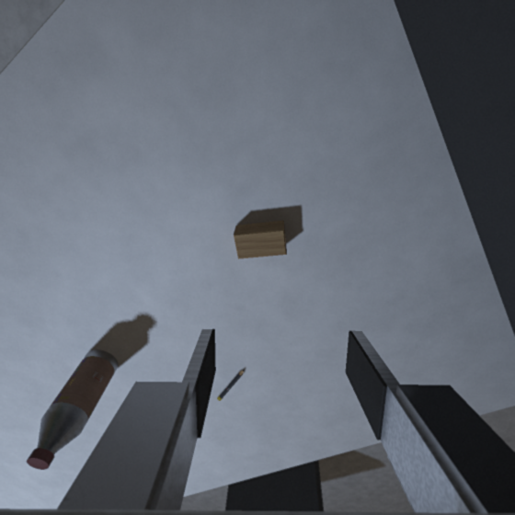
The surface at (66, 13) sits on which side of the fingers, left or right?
Left
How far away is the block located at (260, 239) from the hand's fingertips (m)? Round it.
0.28 metres
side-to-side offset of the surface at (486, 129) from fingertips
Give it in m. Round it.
Right 0.18 metres
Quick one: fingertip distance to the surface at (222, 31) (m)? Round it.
0.33 metres
